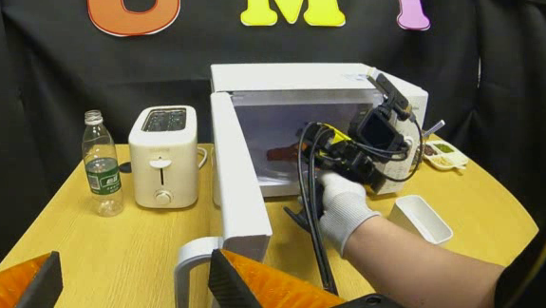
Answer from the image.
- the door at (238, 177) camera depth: 235 mm
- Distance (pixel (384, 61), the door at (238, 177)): 939 mm
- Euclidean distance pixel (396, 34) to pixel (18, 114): 1267 mm
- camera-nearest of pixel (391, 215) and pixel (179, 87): pixel (391, 215)
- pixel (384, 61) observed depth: 982 mm
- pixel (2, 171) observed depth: 586 mm
